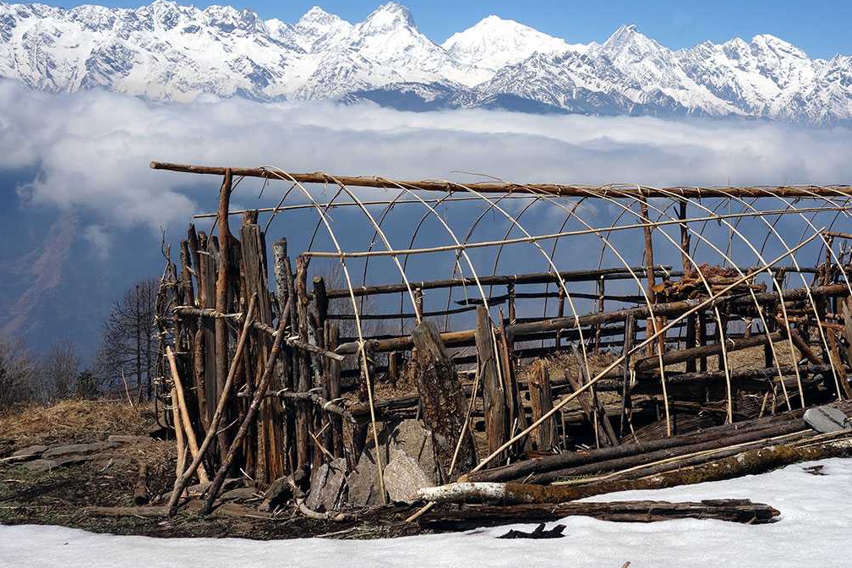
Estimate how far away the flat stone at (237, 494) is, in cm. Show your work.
Edge pixels: (220, 496), (259, 495)
Actual size ~ 36.1 cm
Size in pixels = sqrt((259 - 220)**2 + (496 - 495)**2) = 39 px
Focal length ~ 900 px
Depth = focal length * actual size / size in pixels = 900 * 36.1 / 39 = 833.1 cm
